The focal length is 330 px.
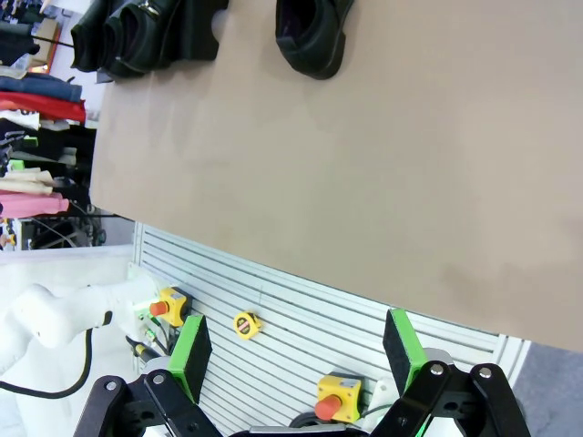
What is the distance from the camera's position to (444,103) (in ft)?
1.180

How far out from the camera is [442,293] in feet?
1.216

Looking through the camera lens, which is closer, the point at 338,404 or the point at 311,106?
the point at 311,106

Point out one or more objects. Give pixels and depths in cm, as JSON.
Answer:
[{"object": "stop button", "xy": [332, 401], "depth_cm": 52.1}, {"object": "stand", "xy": [196, 35], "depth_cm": 51.6}, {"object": "lone shoe", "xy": [313, 32], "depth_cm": 36.9}, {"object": "yellow tape measure", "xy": [244, 322], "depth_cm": 70.2}]

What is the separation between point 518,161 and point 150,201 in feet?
2.249

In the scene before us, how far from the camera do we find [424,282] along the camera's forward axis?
383mm

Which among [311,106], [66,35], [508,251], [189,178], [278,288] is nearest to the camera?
[508,251]

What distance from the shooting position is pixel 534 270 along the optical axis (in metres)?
0.306

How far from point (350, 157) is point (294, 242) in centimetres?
14.8

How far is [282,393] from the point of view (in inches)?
26.61

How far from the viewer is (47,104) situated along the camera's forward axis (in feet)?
4.151

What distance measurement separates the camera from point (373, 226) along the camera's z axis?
16.46 inches

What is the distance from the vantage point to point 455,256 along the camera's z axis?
0.361 meters

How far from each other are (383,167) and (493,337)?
33.1 cm

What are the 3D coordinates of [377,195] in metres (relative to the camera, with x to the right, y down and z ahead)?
(0.111, -0.039, 0.414)

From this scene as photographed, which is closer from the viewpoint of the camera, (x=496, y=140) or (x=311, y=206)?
(x=496, y=140)

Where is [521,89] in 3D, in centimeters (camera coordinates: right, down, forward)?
(27.6, -16.2, 30.2)

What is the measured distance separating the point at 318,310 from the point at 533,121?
49.1 centimetres
